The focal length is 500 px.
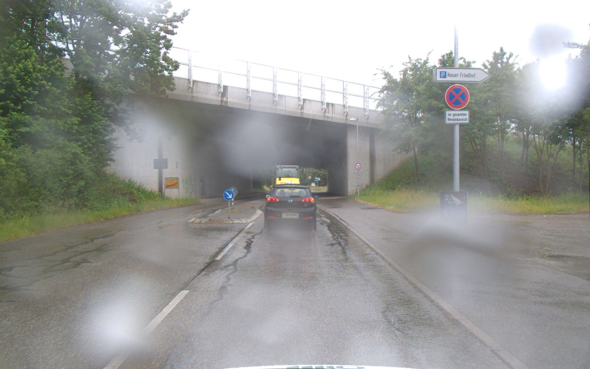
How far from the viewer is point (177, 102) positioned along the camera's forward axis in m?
38.8

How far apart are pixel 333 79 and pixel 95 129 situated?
27738mm

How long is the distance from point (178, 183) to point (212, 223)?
16.6 metres

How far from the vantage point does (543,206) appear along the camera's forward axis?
2449cm

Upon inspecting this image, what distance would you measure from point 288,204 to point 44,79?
12.1 m

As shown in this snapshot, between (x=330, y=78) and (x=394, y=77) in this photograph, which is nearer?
(x=394, y=77)

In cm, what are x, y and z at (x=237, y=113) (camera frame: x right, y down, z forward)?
(-533, -552, 4254)

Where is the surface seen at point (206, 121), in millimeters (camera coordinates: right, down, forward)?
(-8567, -5216, 45263)

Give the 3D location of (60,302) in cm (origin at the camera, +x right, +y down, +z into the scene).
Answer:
(-299, 144, 622)

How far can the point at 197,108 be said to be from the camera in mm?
40562

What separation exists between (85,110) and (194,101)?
16557mm

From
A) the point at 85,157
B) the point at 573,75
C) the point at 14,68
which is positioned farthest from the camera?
the point at 573,75

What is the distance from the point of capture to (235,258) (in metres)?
19.1

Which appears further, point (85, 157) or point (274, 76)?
point (274, 76)

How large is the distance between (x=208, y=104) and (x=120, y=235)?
25627 millimetres

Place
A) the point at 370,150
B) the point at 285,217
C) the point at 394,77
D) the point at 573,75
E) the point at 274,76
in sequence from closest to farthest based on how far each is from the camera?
the point at 394,77 → the point at 285,217 → the point at 573,75 → the point at 274,76 → the point at 370,150

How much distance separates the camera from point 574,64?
2495cm

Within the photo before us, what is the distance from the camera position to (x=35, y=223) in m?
15.2

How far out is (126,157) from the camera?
36241mm

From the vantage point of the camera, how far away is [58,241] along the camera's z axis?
12771 mm

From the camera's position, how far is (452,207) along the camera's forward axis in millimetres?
24979

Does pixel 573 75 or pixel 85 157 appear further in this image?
pixel 573 75

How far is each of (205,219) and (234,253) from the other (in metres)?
1.77
